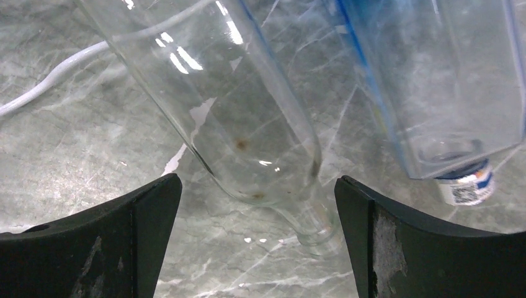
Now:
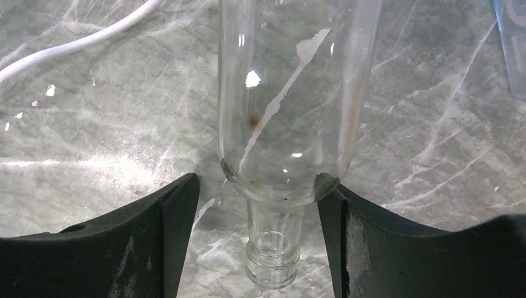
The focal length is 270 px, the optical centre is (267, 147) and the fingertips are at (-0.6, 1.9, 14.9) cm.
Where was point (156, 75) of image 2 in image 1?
[54, 144]
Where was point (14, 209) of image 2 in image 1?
out of view
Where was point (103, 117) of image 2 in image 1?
[1, 184]
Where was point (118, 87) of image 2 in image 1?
[15, 157]
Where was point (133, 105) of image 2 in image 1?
[33, 172]
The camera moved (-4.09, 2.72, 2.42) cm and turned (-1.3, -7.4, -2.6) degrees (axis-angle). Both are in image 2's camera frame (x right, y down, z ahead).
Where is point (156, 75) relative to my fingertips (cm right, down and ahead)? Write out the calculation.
Match in image 1: (54, 144)
Lens distortion: small
Without the rotation = (54, 144) rotated by (1.3, 7.4, 2.6) degrees = (106, 130)
Shift in y = 130 − 75 = 55 px
Pixels from centre = 130 − 147 = -17 px
Depth = (focal length × move down − pixels from centre × move ahead) / shift = (270 × 2.72 − (-17) × 2.42) / 55 = (734.4 − (-41.14)) / 55 = 775.54 / 55 = 14.1 cm
Right of the camera = (x − centre x) × depth / focal length = (156 − 267) × 14.1 / 270 = -5.8 cm
Down from the camera = (y − centre y) × depth / focal length = (75 − 147) × 14.1 / 270 = -3.8 cm
From the fingertips = (right, down, depth) − fingertips = (-5.8, -3.8, 14.1) − (-0.6, 1.9, 14.9) = (-5.2, -5.7, -0.8) cm
Would the fingertips close on that exact spot? no
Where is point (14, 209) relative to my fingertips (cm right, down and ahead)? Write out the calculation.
Match in image 1: out of view, so can't triangulate
Depth by eye ≈ 15.0 cm
Right of the camera ≈ -14.3 cm
Down from the camera ≈ 3.5 cm
From the fingertips = (right, down, depth) − fingertips = (-14.3, 3.5, 15.0) − (-0.6, 1.9, 14.9) = (-13.7, 1.6, 0.1) cm
Would the fingertips close on that exact spot? no
